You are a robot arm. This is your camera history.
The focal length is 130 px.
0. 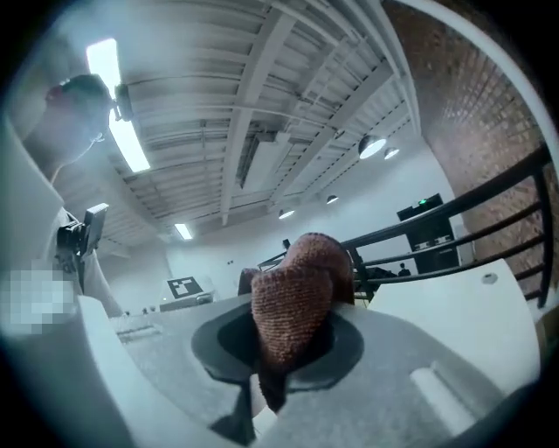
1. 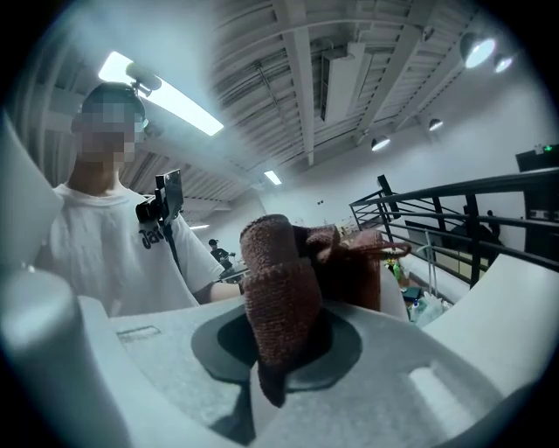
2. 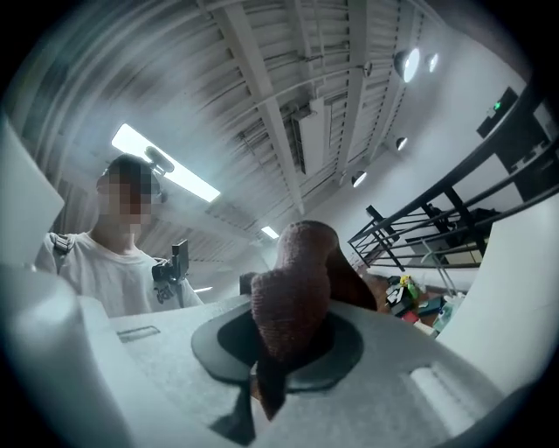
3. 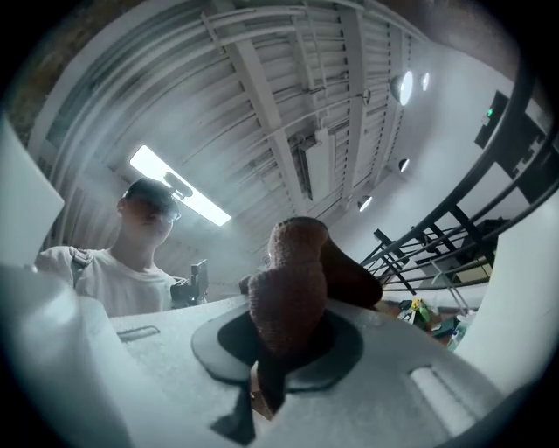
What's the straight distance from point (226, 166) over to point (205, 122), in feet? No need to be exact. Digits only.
2
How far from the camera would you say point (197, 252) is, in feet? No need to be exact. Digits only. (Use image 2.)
10
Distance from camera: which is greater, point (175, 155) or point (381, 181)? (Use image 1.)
point (381, 181)
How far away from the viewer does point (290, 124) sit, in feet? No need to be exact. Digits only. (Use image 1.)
8
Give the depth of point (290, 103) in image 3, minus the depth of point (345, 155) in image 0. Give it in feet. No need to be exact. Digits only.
-8
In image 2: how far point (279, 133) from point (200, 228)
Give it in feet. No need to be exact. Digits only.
6
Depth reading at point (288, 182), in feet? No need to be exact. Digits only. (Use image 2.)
10
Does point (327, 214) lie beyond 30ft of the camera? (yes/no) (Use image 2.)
no
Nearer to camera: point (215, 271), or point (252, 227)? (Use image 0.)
point (215, 271)
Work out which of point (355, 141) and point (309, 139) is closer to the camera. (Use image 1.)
point (309, 139)
